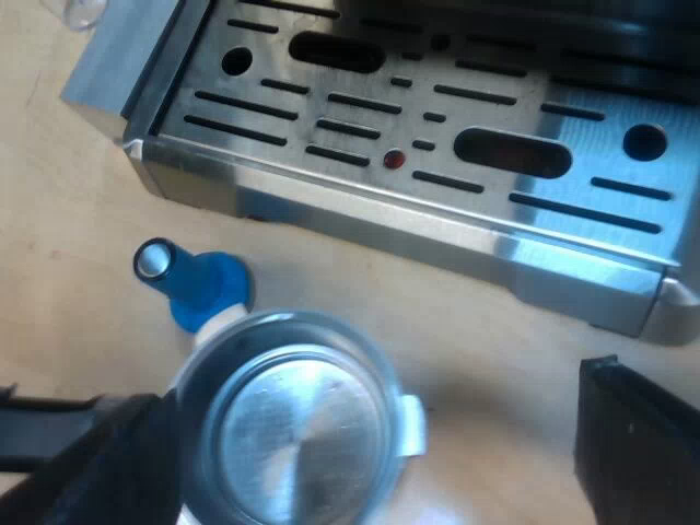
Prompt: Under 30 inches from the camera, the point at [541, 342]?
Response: yes

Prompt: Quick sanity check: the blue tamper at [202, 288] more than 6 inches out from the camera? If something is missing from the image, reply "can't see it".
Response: yes

